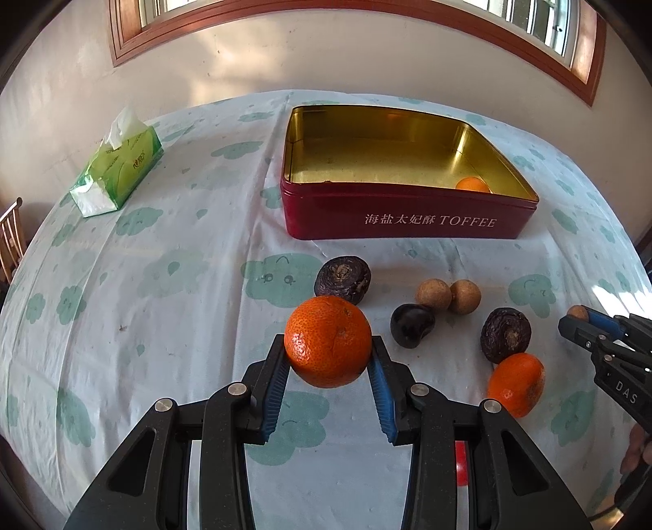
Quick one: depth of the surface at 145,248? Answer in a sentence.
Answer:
The surface at 145,248 appears at a camera distance of 7.4 in.
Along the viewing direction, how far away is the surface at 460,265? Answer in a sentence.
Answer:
The surface at 460,265 is at a depth of 7.2 in.
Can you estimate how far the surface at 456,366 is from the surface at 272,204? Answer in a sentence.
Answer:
Taking depth into account, the surface at 272,204 and the surface at 456,366 are 7.8 in apart.
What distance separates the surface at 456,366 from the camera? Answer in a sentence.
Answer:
The picture puts the surface at 456,366 at a depth of 5.4 in.
